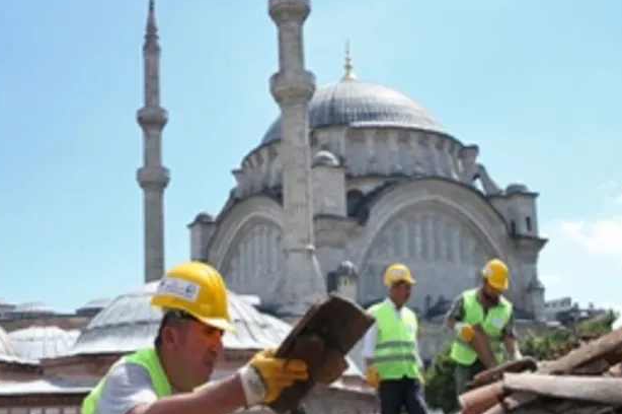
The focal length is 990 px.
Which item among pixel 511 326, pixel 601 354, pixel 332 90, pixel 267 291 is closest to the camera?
pixel 601 354

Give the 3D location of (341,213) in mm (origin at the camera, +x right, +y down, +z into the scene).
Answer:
(876, 195, 28820)

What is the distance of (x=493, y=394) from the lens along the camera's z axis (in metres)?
3.78

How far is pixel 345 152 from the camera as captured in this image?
32.8 meters

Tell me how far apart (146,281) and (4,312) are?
777 cm

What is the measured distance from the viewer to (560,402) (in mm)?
3462

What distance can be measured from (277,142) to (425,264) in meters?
6.49

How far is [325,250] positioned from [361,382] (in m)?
14.2

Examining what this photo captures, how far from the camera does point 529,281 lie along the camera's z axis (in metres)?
33.6

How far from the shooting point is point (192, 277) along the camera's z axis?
282 cm

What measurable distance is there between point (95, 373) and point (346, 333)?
11617 mm

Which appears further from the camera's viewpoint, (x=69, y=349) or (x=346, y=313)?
(x=69, y=349)

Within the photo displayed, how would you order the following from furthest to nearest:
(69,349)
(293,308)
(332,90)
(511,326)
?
(332,90)
(293,308)
(69,349)
(511,326)

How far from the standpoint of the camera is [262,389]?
251 centimetres

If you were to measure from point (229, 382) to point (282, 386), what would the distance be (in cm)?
15

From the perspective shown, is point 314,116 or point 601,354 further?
point 314,116

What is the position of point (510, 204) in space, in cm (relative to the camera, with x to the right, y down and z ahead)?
(675, -7, 3459)

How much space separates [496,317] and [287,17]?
1757cm

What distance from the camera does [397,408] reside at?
21.1 ft

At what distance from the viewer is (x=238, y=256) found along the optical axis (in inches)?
1274

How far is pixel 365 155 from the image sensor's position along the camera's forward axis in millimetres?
33002

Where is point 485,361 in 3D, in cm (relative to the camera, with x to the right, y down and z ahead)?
(105, 94, 609)
